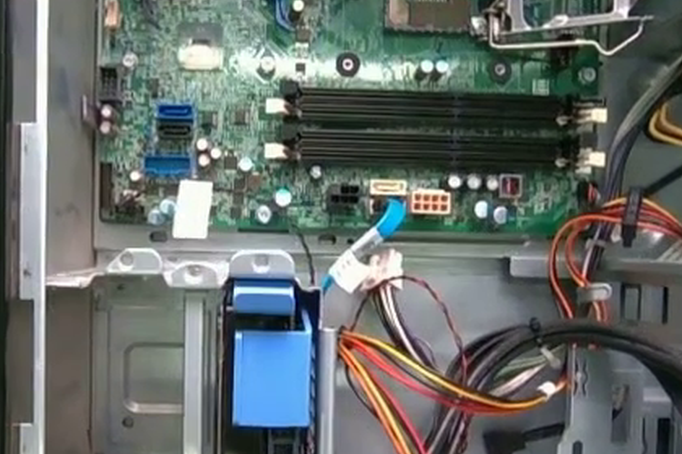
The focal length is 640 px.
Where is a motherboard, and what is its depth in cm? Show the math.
Pixel: (297, 59)
Edges: (100, 47), (597, 55)
Apparent size = √((597 − 100)² + (55 − 47)²) = 497 px
Real size ≈ 24.2 cm
Depth = focal length × real size ÷ apparent size = 640 × 24.2 ÷ 497 = 31.2 cm
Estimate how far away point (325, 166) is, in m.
0.311
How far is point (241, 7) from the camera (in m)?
0.308
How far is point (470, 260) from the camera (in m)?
0.326
